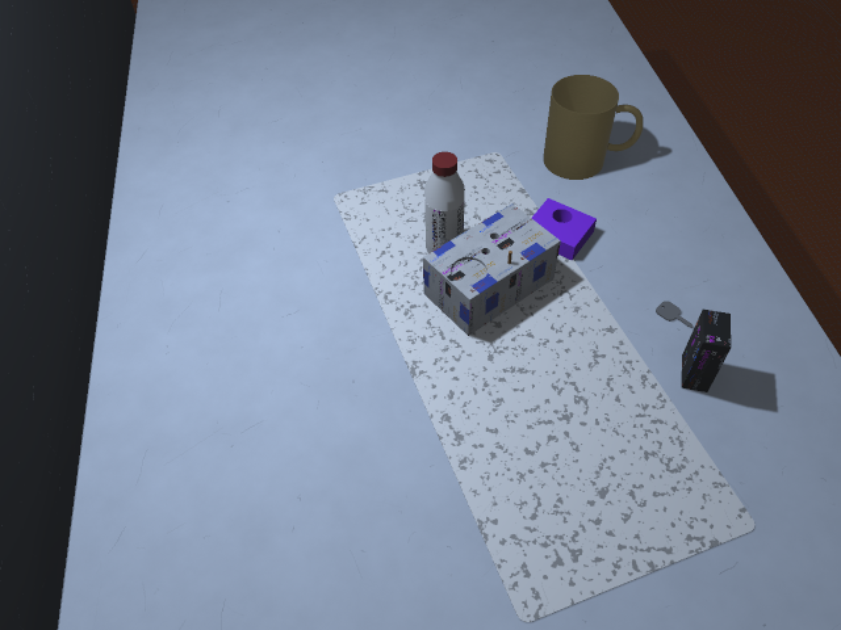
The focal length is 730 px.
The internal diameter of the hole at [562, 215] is 1 inch.
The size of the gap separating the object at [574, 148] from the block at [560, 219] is 3 inches.
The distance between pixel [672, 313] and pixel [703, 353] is 5 inches.
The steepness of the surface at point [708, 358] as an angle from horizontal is 90°.
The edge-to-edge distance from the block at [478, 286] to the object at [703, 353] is 7 inches.
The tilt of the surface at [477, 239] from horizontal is 0°.
